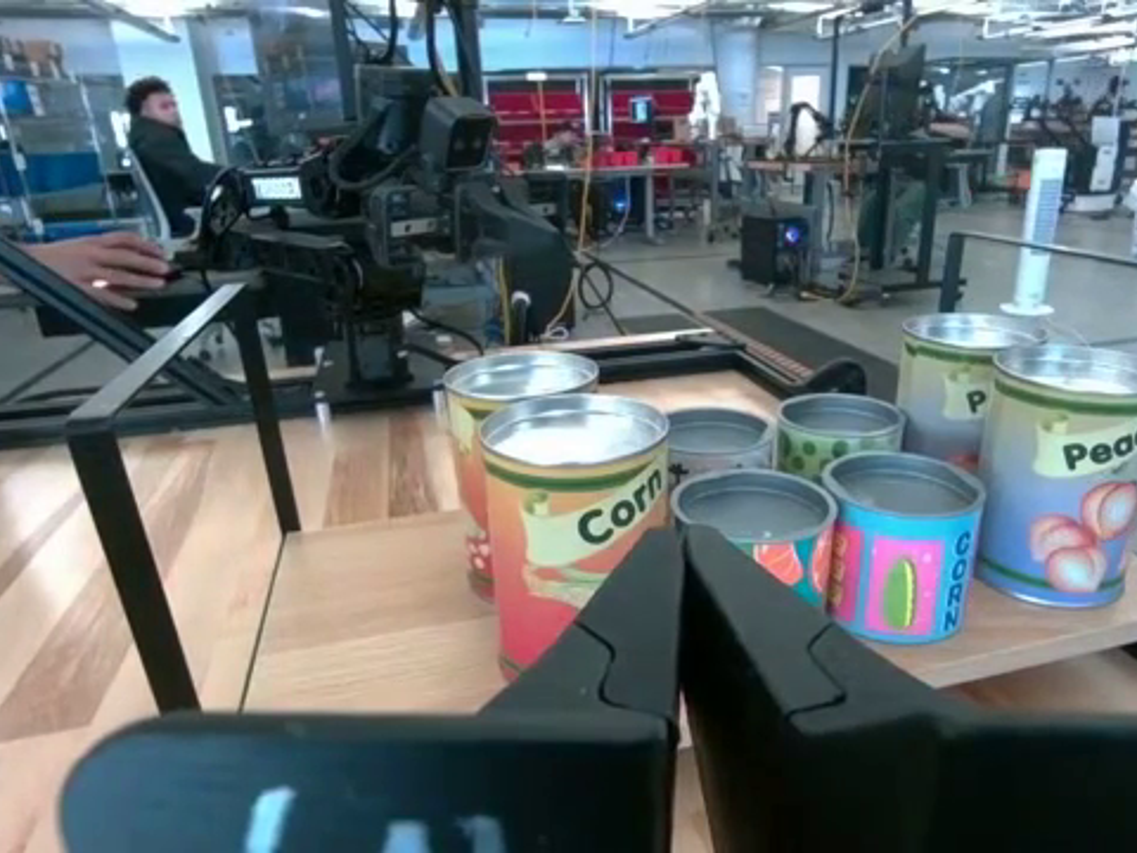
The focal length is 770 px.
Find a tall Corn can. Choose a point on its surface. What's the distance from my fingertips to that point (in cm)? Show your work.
Where the fingertips would meet: pixel (676, 564), depth: about 10.9 cm
Tall Corn can: pixel (576, 446), depth: about 26.8 cm
Forward = object depth - fingertip depth = 26.8 - 10.9 = 15.9 cm
Right of the fingertips: about -1.9 cm
Down from the fingertips: about -1.4 cm
Distance = sqrt(forward^2 + right^2 + down^2) = sqrt(15.9^2 + (-1.9)^2 + (-1.4)^2) = 16.1 cm
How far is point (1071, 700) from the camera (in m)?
0.347
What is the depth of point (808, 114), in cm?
503.8
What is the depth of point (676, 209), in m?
5.502
